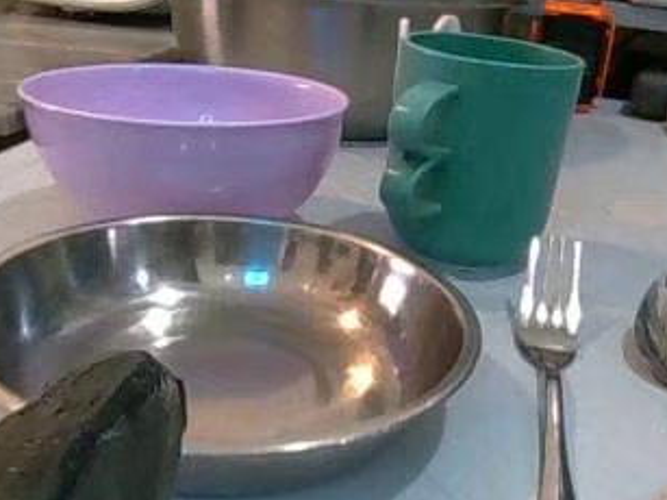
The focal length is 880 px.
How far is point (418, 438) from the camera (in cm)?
26.6
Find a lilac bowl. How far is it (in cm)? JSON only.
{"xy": [142, 135], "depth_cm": 32.2}
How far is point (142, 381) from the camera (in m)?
0.090
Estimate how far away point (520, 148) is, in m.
0.361
